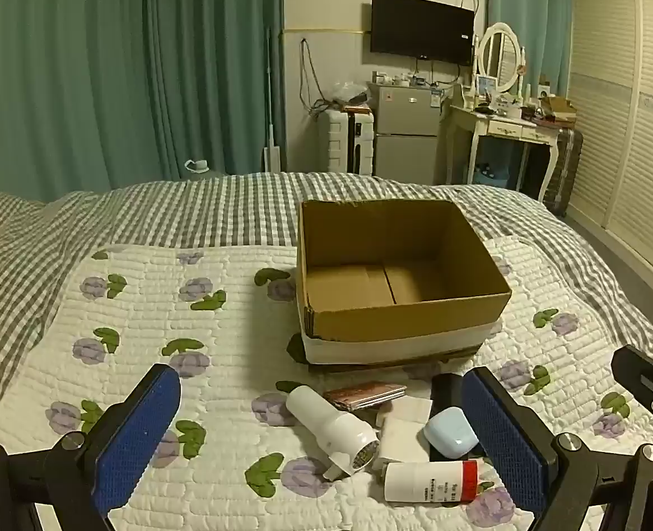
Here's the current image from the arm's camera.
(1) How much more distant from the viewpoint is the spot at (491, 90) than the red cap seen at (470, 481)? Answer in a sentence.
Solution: How much farther the spot at (491, 90) is than the red cap seen at (470, 481) from the camera: 1.77 m.
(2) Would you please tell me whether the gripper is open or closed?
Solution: It is open.
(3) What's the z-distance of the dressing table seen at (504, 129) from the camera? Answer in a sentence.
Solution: The range from the camera to the dressing table seen at (504, 129) is 1.85 m.
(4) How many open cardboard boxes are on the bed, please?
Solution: There is one open cardboard box on the bed.
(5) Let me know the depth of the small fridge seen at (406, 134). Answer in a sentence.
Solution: The camera is separated from the small fridge seen at (406, 134) by 1.94 m.
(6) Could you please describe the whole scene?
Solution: A bedroom is seen from above a bed covered with a quilted floral spread and a checked cloth, with an open cardboard box and a small pile of items on top. Black gripper fingers with blue pads reach in from the bottom corners. Behind the bed are green curtains, a suitcase, a small fridge, a wall-mounted screen and a white dressing table with an oval mirror.
